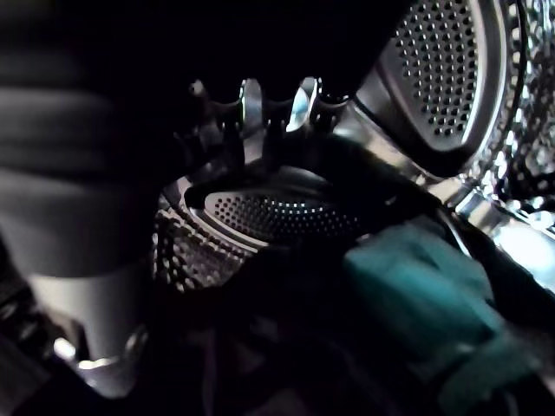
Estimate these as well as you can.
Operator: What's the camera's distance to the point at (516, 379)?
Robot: 105 mm.
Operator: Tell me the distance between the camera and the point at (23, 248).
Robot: 70 mm.
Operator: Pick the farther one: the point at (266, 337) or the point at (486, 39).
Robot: The point at (486, 39).
